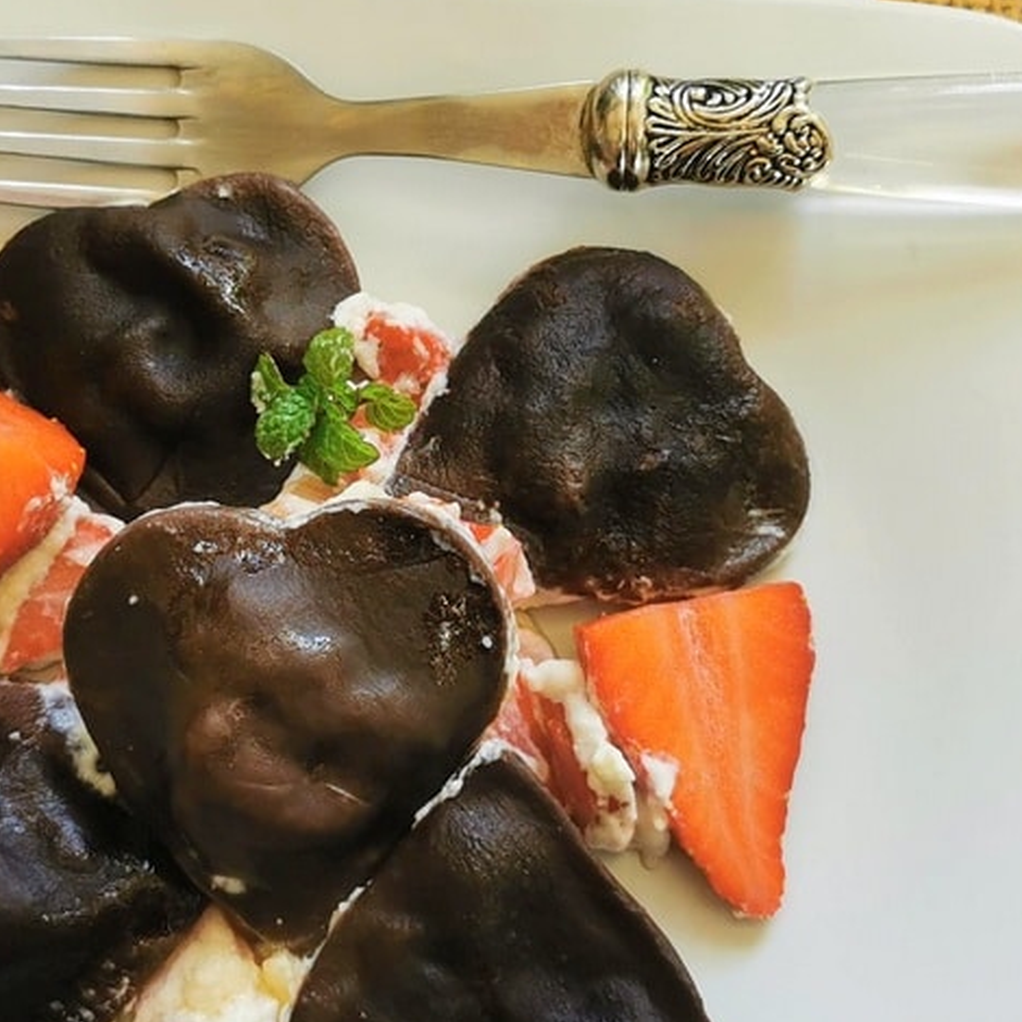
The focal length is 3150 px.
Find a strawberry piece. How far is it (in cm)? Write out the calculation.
Pixel: (712, 723)
Edge pixels: (686, 599), (753, 916)
Span in the image = √((753 − 686)² + (916 − 599)²) = 324 px
True span ≈ 4.0 cm
Distance from the camera = focal length × true span / span in the image = 3150 × 4.0 / 324 = 38.9 cm
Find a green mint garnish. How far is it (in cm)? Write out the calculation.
Pixel: (322, 409)
Edge pixels: (253, 403), (414, 416)
Span in the image = √((414 − 253)² + (416 − 403)²) = 162 px
True span ≈ 2.0 cm
Distance from the camera = focal length × true span / span in the image = 3150 × 2.0 / 162 = 38.9 cm
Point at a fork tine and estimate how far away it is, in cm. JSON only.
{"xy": [55, 48], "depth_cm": 42.1}
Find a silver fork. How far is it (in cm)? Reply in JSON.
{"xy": [696, 127], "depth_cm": 40.5}
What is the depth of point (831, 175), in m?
0.409
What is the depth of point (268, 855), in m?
0.375
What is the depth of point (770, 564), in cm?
40.4
